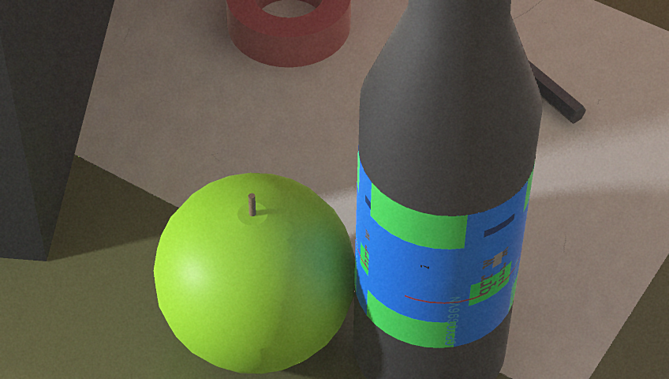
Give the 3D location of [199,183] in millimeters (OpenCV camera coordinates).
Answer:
(-57, -3, 700)

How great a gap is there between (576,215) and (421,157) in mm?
184

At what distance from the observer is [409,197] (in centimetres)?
53.8

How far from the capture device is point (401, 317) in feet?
1.93

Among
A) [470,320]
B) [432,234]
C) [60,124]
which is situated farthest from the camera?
[60,124]

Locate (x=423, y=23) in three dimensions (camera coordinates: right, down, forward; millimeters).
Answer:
(27, -50, 500)

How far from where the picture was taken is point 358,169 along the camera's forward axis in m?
0.56

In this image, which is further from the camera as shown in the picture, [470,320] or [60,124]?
[60,124]

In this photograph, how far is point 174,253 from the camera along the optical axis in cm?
60.2

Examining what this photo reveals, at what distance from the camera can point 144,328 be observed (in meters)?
0.65

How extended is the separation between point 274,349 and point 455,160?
0.12m

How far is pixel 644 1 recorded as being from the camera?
0.77m

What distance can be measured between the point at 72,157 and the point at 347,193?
11.9cm

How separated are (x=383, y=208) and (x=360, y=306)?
2.75 inches

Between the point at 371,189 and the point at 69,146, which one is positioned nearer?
the point at 371,189

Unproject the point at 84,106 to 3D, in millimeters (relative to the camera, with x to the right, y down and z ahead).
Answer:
(-110, -36, 722)

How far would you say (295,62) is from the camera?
29.22 inches

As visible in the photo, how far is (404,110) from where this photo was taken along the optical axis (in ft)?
1.70

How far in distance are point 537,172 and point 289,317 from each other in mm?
161

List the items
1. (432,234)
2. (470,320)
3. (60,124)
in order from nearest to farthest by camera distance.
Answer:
(432,234), (470,320), (60,124)

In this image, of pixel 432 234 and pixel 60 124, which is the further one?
pixel 60 124

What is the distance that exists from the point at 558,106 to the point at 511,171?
0.20 metres

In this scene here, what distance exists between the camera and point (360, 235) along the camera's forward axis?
0.58m
